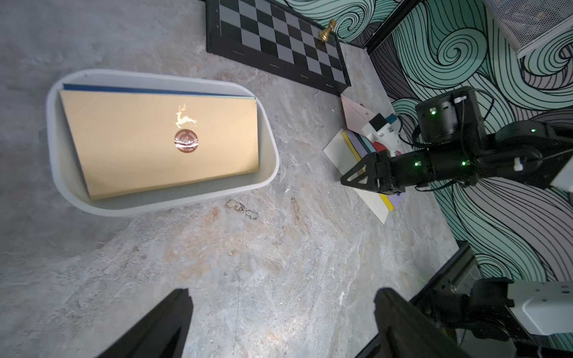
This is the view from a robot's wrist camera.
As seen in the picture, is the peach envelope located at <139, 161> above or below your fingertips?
above
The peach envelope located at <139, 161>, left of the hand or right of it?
left
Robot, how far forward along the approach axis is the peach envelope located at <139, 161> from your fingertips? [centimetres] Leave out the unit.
17.2
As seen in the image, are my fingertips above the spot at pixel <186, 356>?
yes
